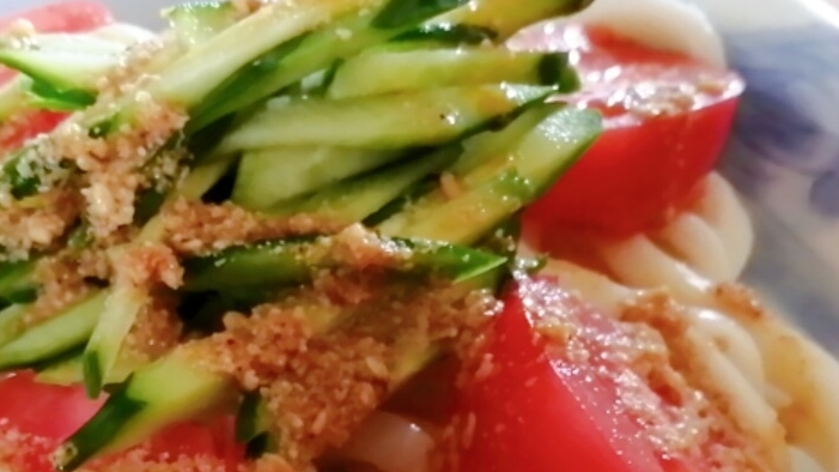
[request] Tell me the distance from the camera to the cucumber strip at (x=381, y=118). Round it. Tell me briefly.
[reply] Roughly 9 inches.
